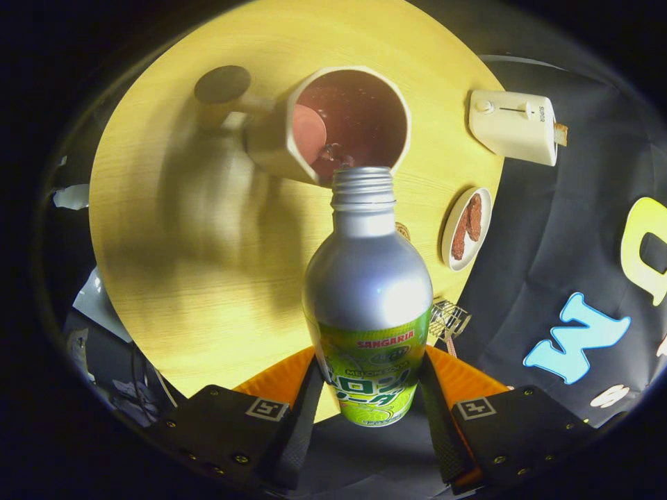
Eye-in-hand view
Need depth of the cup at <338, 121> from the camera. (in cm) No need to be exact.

17 cm

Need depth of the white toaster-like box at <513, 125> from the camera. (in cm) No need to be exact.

24 cm

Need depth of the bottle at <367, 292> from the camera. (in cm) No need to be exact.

8 cm

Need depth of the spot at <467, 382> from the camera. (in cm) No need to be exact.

8 cm

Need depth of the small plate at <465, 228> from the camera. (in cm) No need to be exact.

42 cm

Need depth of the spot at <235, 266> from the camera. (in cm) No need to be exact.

21 cm

